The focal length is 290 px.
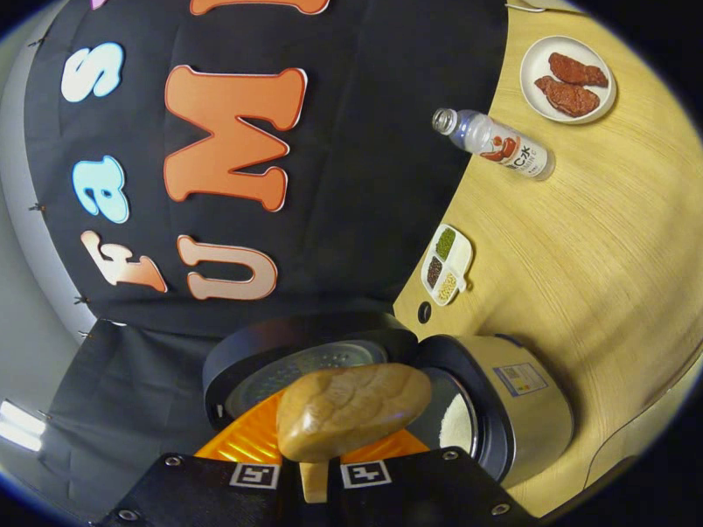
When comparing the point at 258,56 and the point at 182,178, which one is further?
the point at 182,178

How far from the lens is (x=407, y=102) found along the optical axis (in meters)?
0.461

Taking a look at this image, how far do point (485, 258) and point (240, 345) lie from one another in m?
0.452

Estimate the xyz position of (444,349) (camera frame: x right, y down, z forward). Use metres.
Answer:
(0.103, 0.102, 0.277)

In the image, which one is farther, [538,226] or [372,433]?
[538,226]

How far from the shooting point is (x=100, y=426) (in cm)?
48.7

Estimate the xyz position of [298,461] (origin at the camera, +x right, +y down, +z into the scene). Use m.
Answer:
(-0.015, 0.080, 0.075)

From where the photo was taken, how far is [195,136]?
46.2cm

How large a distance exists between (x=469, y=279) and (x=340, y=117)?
440 mm

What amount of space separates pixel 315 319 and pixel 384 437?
6.41 inches

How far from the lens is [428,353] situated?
30.3 centimetres

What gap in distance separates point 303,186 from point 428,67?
404 millimetres

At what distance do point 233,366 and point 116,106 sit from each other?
67.5 centimetres

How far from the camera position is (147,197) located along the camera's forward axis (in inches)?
21.27

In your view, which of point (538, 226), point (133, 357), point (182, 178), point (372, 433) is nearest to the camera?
point (372, 433)

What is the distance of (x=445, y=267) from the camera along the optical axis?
603 millimetres

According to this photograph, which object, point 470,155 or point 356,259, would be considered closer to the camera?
point 470,155

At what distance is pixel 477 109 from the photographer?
463mm

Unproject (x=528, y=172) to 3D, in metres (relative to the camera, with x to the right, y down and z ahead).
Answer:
(0.254, -0.139, 0.314)

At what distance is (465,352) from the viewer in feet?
0.812

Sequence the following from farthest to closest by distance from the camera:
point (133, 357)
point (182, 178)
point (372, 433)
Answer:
point (133, 357) → point (182, 178) → point (372, 433)

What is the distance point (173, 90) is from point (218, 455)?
644mm

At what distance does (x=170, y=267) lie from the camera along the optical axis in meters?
0.697
